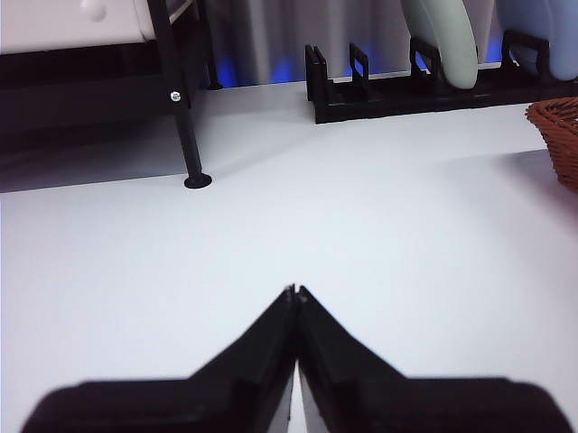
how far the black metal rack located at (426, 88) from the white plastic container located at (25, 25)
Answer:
0.478 meters
